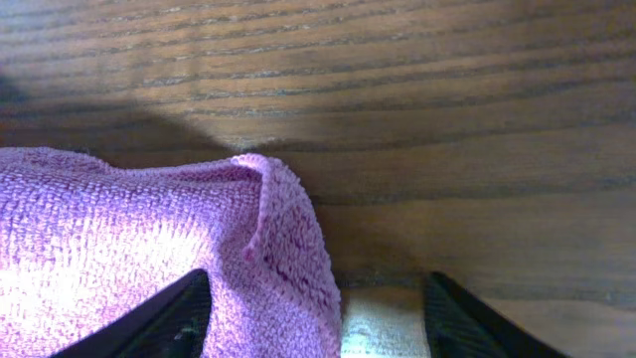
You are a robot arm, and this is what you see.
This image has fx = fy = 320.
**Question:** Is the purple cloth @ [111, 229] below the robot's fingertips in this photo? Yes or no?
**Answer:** No.

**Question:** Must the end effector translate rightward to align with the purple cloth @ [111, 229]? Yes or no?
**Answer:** No

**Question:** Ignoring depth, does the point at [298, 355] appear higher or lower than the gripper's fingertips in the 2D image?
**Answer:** Lower.

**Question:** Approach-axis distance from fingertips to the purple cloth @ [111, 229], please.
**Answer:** About 8 millimetres.

